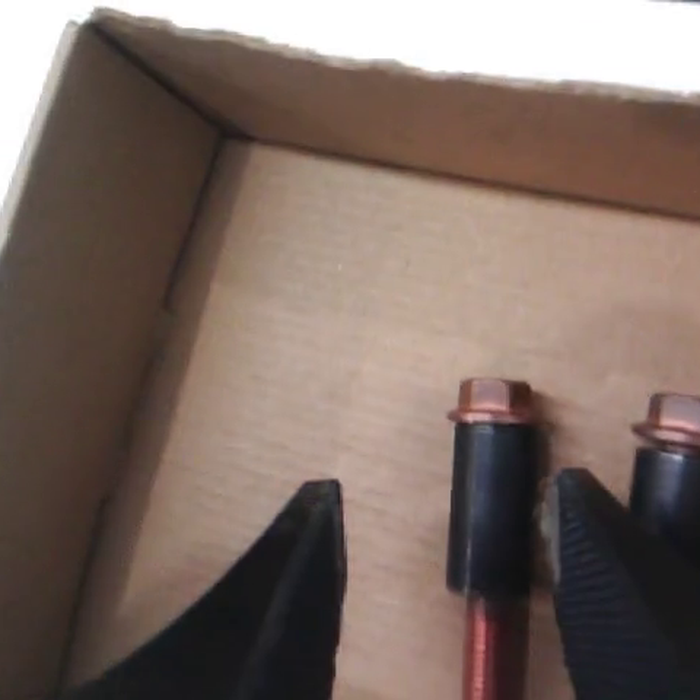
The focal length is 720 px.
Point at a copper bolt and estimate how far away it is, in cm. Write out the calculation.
Location: (683, 422)
Edges: (681, 447), (686, 395)
Size in pixels = sqrt((686 - 681)**2 + (447 - 395)**2) = 52 px
True size ~ 1.0 cm
Depth = focal length * true size / size in pixels = 720 * 1.0 / 52 = 13.8 cm
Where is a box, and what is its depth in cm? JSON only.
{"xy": [258, 254], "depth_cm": 19.3}
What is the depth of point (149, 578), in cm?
18.0
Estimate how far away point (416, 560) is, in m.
0.169
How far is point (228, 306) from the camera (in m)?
0.192
